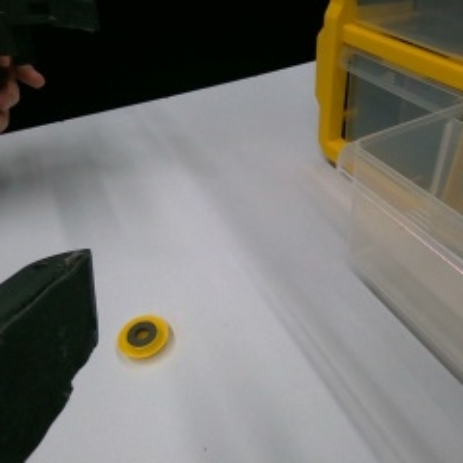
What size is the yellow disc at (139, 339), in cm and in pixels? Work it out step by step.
Real size ≈ 2.7 cm
Edges: (126, 353), (160, 319)
Apparent size = √((160 - 126)² + (353 - 319)²) = 48 px
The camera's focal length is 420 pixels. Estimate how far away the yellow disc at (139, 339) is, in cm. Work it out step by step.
Depth = focal length × real size / apparent size = 420 × 2.7 / 48 = 23.6 cm
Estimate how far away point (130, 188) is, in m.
0.378
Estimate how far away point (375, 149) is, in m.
0.222
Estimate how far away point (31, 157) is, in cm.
42.8
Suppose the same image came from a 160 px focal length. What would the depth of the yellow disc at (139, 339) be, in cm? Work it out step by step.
Depth = focal length × real size / apparent size = 160 × 2.7 / 48 = 9.0 cm
